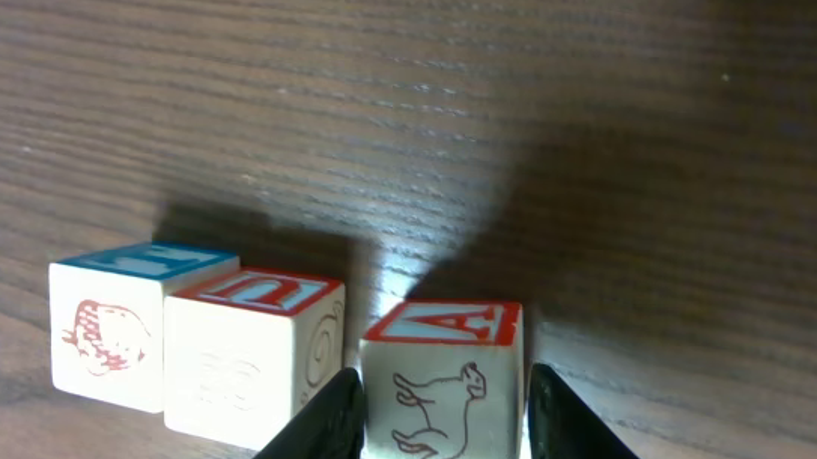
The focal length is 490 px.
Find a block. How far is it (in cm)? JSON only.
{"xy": [255, 322], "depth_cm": 9.9}
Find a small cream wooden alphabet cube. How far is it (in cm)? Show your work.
Position in the image: (443, 352)
Edges: (367, 401), (522, 401)
Span in the image = 522 − 367 = 155 px
Real span ≈ 2.8 cm
Depth = focal length × real span ÷ span in the image = 490 × 2.8 ÷ 155 = 8.9 cm
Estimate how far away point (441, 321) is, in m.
0.100
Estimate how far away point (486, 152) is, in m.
0.113
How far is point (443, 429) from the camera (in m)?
0.086
